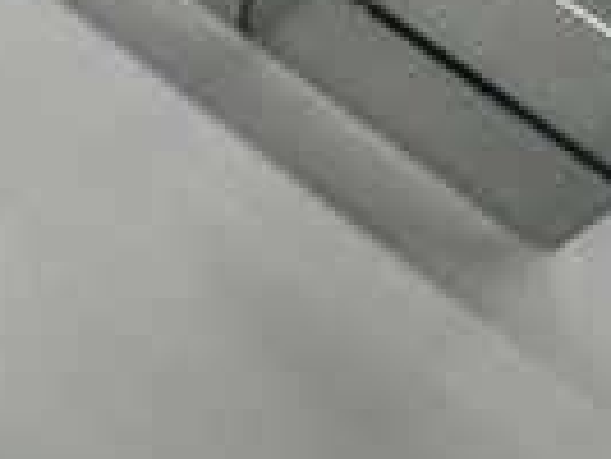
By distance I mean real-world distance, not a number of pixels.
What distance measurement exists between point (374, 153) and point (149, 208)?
1.59 inches

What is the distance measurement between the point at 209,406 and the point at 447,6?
8.6 cm

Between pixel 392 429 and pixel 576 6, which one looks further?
pixel 576 6

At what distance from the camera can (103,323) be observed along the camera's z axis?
0.16 metres

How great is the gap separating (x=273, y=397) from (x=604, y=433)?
0.173 ft

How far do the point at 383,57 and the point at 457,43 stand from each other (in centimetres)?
4.5

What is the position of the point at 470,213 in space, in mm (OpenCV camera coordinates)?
(28, -3, 176)

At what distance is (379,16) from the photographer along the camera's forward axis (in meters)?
0.14

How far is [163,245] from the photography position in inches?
6.65

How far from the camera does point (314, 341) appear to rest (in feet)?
0.55

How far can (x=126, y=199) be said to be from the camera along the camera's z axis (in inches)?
6.71

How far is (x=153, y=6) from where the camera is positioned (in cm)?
18.2

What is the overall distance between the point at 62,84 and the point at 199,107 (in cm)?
2.5

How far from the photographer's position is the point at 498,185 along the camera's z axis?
16.3cm

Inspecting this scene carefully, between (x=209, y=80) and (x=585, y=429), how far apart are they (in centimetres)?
8.5

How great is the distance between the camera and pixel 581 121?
184mm

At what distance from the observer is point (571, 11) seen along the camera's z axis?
0.19m

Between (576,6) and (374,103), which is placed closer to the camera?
(374,103)

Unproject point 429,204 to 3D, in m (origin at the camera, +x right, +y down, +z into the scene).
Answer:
(0.021, -0.005, 0.176)

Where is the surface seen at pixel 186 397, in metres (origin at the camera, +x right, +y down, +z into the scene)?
(-0.019, 0.026, 0.162)
